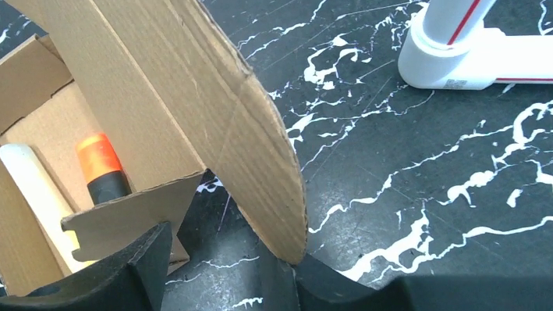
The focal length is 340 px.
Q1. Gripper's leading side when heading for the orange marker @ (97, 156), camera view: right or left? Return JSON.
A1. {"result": "left"}

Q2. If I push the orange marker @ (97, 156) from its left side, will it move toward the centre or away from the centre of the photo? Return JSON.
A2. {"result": "toward the centre"}

